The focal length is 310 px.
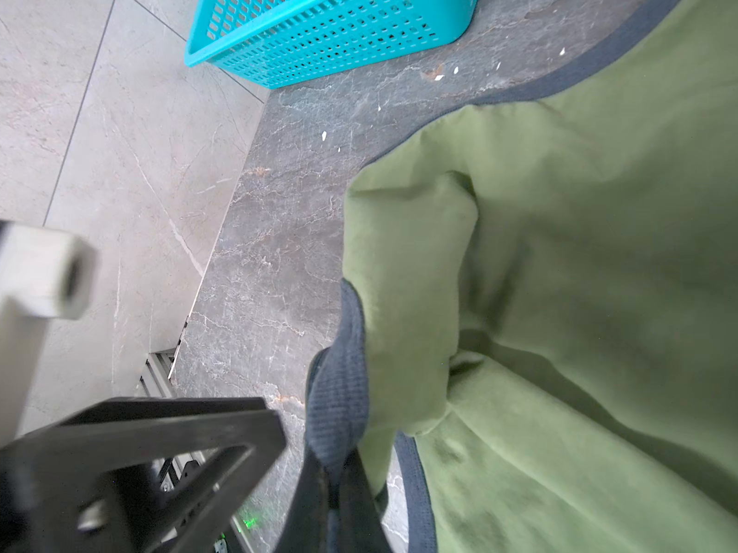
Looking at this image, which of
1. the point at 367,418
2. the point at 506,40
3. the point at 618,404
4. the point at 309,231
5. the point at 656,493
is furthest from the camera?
the point at 309,231

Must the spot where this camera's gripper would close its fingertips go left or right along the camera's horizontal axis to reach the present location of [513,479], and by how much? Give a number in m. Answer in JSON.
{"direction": "right", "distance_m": 0.085}

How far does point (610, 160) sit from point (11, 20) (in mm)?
534

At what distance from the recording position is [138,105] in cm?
37.8

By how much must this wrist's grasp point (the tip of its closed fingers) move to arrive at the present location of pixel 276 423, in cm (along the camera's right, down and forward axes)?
(-2.7, 0.6, 2.9)

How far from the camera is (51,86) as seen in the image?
1.031ft

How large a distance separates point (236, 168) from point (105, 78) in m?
0.19

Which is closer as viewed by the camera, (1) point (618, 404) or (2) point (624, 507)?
(2) point (624, 507)

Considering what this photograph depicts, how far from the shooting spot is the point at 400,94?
0.28 meters

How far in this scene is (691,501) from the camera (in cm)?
13.0

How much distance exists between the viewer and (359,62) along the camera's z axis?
1.000 ft

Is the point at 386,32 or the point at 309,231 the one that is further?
the point at 309,231

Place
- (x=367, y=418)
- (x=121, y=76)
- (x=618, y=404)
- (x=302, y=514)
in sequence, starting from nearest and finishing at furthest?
(x=302, y=514) < (x=367, y=418) < (x=618, y=404) < (x=121, y=76)

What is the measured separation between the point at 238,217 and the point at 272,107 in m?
0.15

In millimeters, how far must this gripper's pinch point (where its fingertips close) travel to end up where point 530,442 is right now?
109

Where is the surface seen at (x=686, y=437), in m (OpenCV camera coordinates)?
(0.133, 0.064, 0.146)

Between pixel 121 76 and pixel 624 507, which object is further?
pixel 121 76

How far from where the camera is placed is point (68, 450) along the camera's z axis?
0.268 ft

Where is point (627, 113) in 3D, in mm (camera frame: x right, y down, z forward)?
(134, -81, 178)

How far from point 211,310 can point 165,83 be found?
11.61 inches

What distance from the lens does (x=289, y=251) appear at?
0.33 metres

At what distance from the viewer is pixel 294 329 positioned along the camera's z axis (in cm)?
30.6

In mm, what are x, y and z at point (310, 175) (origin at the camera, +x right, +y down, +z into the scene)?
(-67, -104, 336)

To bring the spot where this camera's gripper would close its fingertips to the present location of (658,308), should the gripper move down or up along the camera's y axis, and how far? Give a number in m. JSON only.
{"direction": "up", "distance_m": 0.036}

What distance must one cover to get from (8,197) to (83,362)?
0.763ft

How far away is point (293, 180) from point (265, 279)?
0.11m

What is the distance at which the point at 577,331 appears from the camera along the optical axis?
17.1 centimetres
